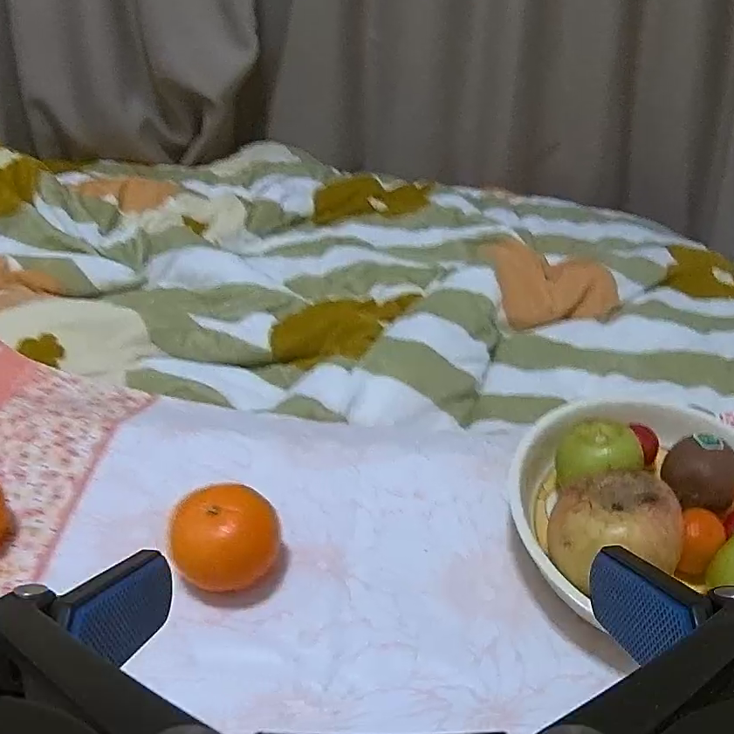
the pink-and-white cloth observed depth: 312 mm
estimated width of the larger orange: 57 mm
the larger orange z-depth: 308 mm
